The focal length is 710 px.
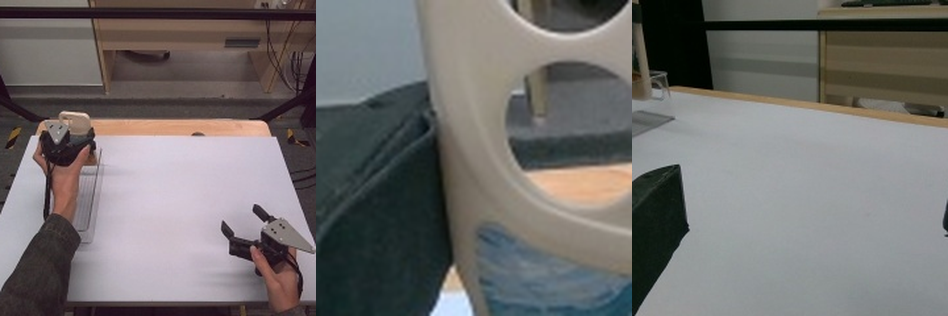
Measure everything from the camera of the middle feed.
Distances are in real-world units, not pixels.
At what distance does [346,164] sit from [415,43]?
1.34 metres

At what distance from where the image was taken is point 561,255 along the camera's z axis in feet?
0.27

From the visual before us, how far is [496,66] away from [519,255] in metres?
0.02

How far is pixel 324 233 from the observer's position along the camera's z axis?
0.07 metres

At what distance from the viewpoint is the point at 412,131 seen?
0.09m

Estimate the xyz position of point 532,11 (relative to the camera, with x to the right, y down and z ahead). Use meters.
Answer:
(0.110, -0.282, 1.365)

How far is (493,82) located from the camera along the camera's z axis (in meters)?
0.08

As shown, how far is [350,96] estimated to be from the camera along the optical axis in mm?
1483

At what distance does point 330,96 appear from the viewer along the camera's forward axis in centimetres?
148.7

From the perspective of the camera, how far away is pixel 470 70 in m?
0.08

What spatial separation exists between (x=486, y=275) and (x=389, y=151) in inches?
0.73

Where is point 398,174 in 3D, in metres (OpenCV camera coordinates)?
(-0.007, 0.002, 0.081)

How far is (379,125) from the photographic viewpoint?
0.09m

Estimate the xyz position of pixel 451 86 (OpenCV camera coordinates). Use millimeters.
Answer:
(-2, -8, 82)

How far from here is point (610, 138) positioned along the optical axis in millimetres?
1463
